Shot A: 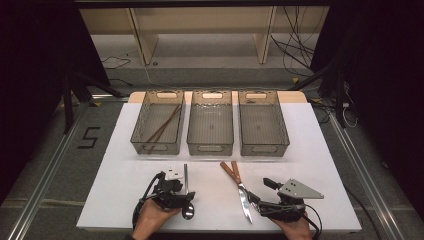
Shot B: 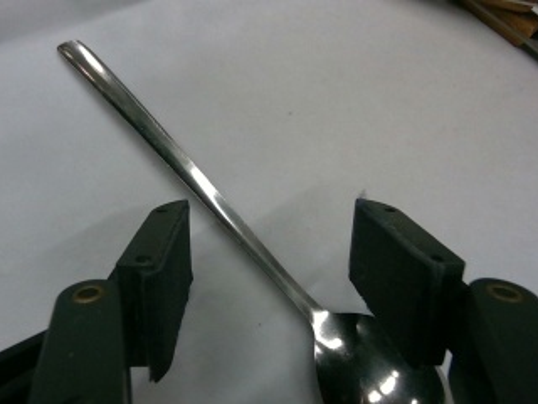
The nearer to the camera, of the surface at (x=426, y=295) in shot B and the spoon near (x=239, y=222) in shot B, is the surface at (x=426, y=295) in shot B.
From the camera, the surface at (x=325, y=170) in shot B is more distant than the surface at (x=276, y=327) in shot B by 2 centimeters.
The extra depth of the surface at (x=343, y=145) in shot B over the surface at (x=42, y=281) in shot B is 4 centimeters.
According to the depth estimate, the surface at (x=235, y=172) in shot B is 13 centimeters from the camera.
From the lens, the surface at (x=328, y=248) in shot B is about 13 centimeters away.
